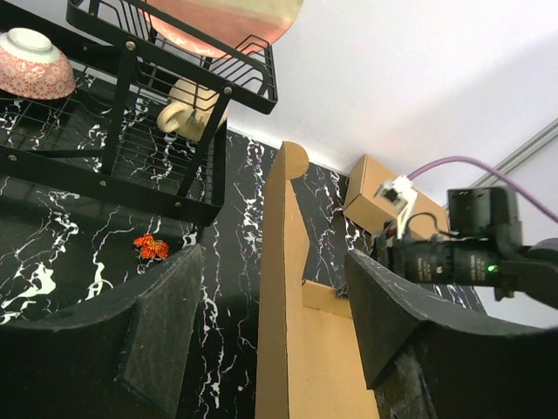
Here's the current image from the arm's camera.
<question>Camera distance of the surface at (135, 143)?</question>
<answer>56.1 centimeters.</answer>
<question>Verify: the surface at (390, 24) has smaller depth from the camera than the surface at (49, 241).</question>
<answer>No.</answer>
<question>Farther one, the surface at (441, 195) or the surface at (162, 247)?</question>
<answer>The surface at (441, 195).</answer>
<question>Could you estimate how far the surface at (372, 186) is from the camera?</question>
<answer>75.1 centimeters.</answer>
<question>Say how far the surface at (441, 195) is from the surface at (162, 247).</question>
<answer>83.2 centimeters.</answer>
<question>From where this photo was taken, how far away is the surface at (268, 40)?</question>
<answer>42.9 centimeters.</answer>
<question>How far do you reckon the surface at (372, 186) is from the surface at (268, 40)?</question>
<answer>42.1 centimeters.</answer>
